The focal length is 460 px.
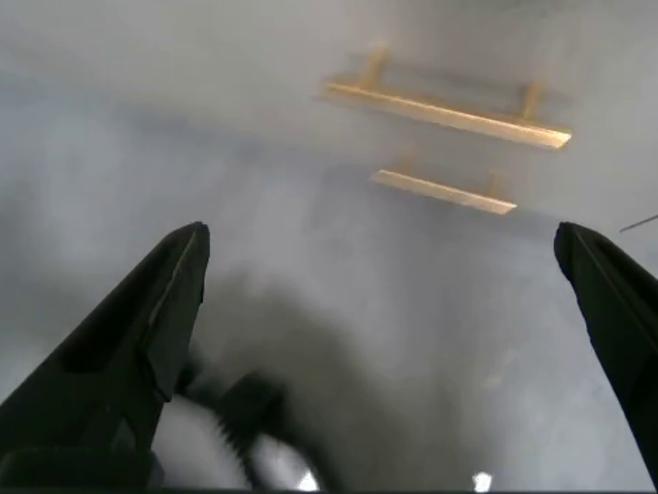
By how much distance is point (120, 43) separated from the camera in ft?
1.340

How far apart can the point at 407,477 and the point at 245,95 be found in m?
0.544

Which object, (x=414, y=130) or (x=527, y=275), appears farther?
(x=527, y=275)

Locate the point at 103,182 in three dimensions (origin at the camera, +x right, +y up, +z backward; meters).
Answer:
(-0.390, 0.112, -0.820)

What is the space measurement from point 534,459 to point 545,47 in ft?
1.867

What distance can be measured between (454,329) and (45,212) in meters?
0.734

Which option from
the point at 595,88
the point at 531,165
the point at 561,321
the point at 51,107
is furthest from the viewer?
the point at 51,107

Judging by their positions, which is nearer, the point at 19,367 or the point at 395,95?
the point at 395,95

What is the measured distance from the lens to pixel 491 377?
2.114 ft

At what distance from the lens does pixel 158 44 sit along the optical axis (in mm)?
381

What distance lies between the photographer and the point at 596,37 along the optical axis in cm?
20.2

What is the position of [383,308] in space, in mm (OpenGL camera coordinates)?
(81, -89, -674)

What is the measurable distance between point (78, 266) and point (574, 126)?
0.796m

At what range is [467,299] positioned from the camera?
2.154ft

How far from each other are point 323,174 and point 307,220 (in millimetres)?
76

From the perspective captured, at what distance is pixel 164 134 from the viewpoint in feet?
2.611

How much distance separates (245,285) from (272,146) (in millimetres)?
224

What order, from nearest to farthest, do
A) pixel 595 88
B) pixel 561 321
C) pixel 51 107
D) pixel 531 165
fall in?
pixel 595 88 < pixel 531 165 < pixel 561 321 < pixel 51 107

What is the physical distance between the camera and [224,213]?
0.748 meters

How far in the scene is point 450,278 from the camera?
0.664m

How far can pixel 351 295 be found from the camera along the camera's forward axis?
0.683 metres

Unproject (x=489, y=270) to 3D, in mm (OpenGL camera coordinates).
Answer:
(232, -33, -655)

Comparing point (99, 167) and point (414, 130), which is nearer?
point (414, 130)
